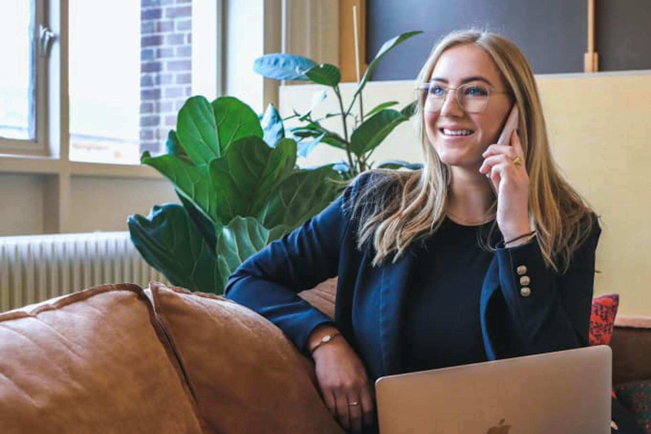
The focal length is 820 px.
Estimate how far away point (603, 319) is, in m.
1.96
